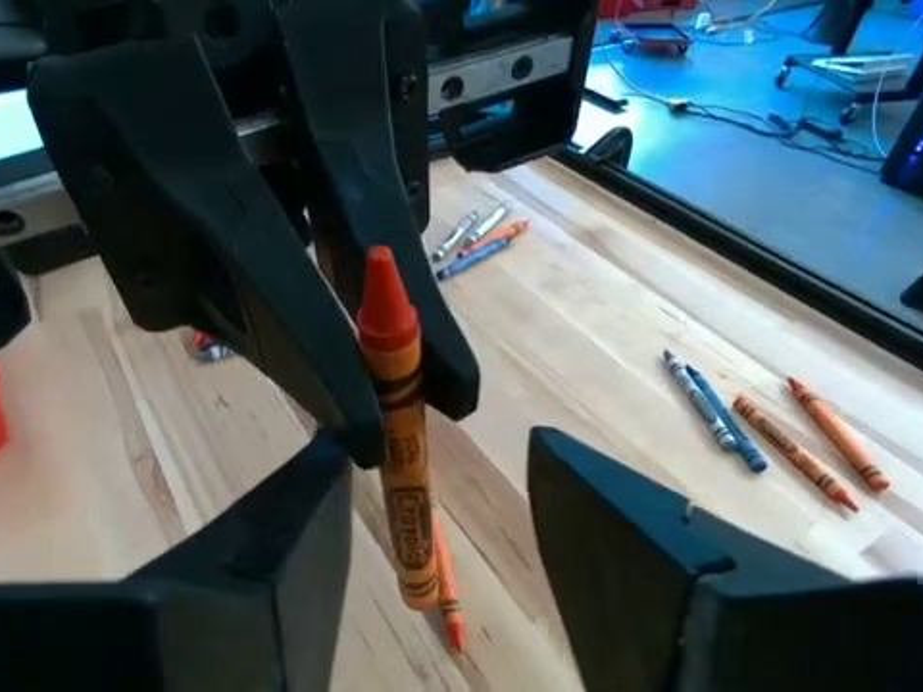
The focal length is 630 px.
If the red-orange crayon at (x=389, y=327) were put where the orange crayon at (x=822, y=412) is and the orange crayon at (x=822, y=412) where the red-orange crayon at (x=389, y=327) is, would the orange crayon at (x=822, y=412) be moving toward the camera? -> yes
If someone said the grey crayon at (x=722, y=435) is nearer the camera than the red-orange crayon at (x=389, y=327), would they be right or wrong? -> wrong
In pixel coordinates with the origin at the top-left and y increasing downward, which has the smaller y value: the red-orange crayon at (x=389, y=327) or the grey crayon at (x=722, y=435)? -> the red-orange crayon
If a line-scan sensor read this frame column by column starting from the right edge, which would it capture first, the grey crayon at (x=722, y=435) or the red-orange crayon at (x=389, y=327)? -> the grey crayon
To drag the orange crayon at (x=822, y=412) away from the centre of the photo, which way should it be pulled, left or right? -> right
